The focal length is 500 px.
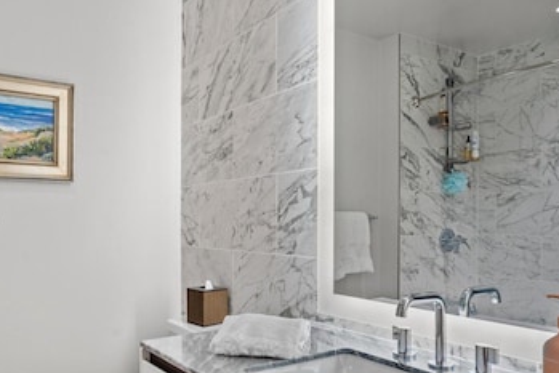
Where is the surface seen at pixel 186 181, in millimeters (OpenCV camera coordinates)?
(-467, -20, 2446)

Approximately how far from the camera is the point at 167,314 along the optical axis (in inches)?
95.6

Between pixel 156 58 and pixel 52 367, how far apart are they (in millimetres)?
1556

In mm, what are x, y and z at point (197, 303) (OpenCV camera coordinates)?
(-349, 496, 2043)

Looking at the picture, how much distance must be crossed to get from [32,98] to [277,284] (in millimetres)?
1326

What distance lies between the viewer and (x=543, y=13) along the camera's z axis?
122 centimetres

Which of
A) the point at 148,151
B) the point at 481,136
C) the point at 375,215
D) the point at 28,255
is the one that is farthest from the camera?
the point at 148,151

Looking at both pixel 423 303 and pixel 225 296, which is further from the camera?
pixel 225 296

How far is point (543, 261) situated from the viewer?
1162 millimetres

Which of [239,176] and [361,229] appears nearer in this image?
[361,229]

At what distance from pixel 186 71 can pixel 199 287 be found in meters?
1.08

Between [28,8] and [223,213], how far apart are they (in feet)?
4.04

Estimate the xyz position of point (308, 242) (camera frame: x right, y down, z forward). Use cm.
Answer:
(9, 19, 171)

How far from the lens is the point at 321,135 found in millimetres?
1698

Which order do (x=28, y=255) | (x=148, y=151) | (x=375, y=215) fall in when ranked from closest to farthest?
(x=375, y=215) → (x=28, y=255) → (x=148, y=151)

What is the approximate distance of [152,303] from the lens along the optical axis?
2385 millimetres

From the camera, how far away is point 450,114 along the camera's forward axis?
1394mm

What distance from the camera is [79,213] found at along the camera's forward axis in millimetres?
2198

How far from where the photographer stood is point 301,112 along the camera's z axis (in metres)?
1.77

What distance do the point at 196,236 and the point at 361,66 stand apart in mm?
1126

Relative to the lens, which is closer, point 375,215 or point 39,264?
point 375,215

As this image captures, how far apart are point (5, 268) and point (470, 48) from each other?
1.89 m

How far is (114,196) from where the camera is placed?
7.58ft
